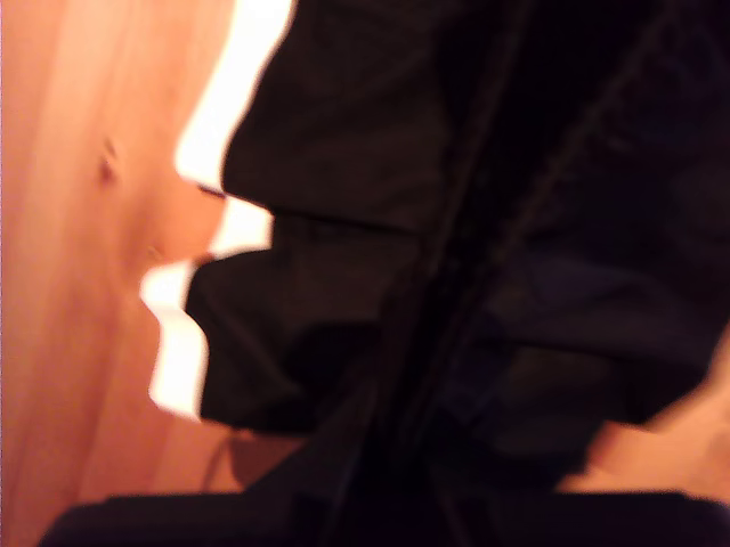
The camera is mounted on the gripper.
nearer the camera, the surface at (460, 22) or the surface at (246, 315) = The surface at (460, 22)
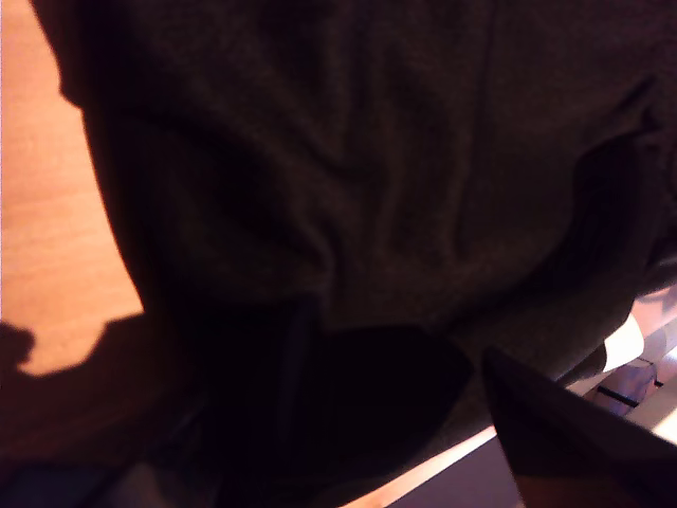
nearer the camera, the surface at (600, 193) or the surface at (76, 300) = The surface at (76, 300)
